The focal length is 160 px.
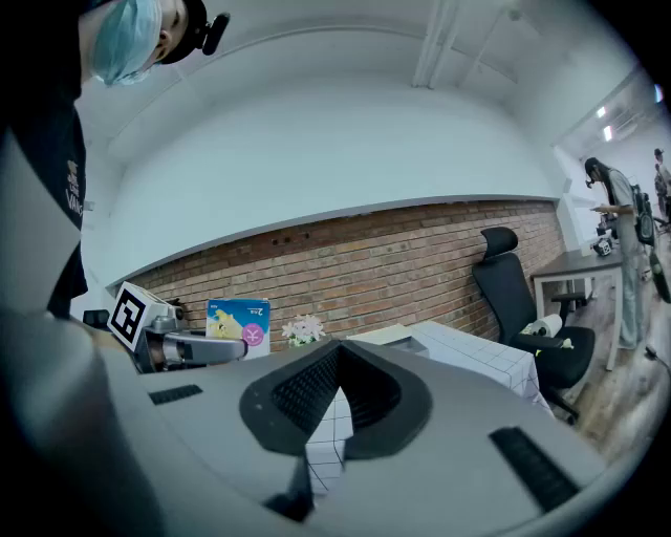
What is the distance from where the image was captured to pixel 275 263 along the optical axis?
892 millimetres

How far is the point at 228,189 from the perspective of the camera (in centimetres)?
77.8

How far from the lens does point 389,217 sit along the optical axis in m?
0.916

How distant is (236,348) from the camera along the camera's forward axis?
167mm

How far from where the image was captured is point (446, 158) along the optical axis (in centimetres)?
83.1

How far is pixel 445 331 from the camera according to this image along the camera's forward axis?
60.1 cm

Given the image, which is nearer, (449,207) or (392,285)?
(392,285)

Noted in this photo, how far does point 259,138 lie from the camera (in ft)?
2.633

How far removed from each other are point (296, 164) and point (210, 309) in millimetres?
892

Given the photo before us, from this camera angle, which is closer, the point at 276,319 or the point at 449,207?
the point at 276,319

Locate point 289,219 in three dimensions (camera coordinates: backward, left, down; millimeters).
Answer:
(-780, 244, -235)

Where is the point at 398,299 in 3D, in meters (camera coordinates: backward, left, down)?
(-0.847, -0.348, 0.192)

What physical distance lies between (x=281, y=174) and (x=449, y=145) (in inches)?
47.28

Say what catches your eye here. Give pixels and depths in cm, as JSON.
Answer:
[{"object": "bandage box", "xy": [240, 321], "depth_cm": 18.5}]

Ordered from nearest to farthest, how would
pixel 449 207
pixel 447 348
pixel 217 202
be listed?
pixel 447 348, pixel 217 202, pixel 449 207

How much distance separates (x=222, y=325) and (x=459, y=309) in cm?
114.2

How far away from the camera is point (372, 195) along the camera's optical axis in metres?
0.787
